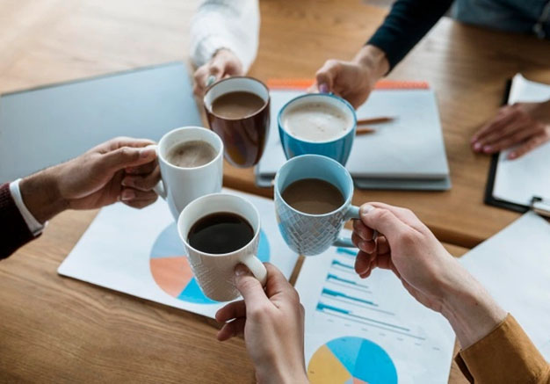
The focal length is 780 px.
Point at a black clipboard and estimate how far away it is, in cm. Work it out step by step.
Location: (490, 181)
Opposite edges: (508, 79), (517, 211)
Apparent size = sqrt((517 - 508)^2 + (211 - 79)^2) = 132 px
True size: about 17.4 cm
Distance from the camera = focal length * true size / apparent size = 780 * 17.4 / 132 = 102.8 cm
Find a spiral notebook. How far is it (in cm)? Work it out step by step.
Location: (382, 148)
Opposite edges: (270, 128), (444, 144)
Apparent size = sqrt((444 - 270)^2 + (144 - 128)^2) = 175 px
True size: about 24.4 cm
Distance from the camera = focal length * true size / apparent size = 780 * 24.4 / 175 = 108.8 cm
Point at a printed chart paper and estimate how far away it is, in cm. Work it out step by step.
Location: (158, 255)
Opposite edges: (65, 258), (292, 251)
Apparent size = sqrt((292 - 65)^2 + (258 - 251)^2) = 227 px
True size: about 28.5 cm
Distance from the camera = focal length * true size / apparent size = 780 * 28.5 / 227 = 97.9 cm
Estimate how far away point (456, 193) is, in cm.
104.6
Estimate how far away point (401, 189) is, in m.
1.048
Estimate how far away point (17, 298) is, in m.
0.945
